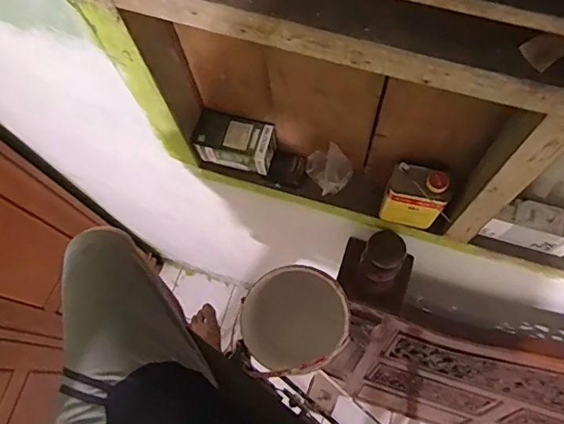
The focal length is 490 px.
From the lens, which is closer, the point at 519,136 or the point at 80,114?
the point at 519,136

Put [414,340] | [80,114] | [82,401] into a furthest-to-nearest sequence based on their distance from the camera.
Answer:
[414,340] > [80,114] > [82,401]

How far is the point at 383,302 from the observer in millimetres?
1175

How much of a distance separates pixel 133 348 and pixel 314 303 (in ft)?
2.178

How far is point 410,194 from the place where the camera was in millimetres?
908

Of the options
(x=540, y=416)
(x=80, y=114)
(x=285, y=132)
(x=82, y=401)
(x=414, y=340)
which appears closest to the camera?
(x=82, y=401)

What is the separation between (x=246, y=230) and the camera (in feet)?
5.140

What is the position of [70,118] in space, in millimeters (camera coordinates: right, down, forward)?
(-536, -236, 1251)

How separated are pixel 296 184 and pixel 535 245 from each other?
0.513 meters

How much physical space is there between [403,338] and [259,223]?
1.811ft

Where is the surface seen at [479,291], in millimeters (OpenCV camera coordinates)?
(631, 256, 1543)

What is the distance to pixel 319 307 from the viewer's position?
1229 mm

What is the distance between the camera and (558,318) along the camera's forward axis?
4.682 feet

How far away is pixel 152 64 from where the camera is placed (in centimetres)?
85.2

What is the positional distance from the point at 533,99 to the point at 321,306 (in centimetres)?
80.0

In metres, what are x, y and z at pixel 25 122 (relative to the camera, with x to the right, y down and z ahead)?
(-0.672, -0.234, 1.295)

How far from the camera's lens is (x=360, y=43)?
553 mm

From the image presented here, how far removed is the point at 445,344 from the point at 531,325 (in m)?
0.326

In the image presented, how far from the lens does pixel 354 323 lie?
1264 millimetres

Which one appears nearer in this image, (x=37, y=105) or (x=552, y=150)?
(x=552, y=150)

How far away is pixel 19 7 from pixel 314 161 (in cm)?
57.5

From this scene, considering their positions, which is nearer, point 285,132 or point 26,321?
point 285,132

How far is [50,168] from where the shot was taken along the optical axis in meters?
1.510
